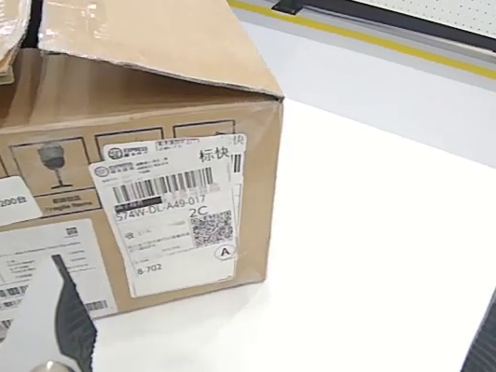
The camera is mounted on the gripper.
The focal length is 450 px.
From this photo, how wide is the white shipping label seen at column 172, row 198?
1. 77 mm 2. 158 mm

1. 77 mm

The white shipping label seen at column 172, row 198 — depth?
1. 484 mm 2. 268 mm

2. 268 mm

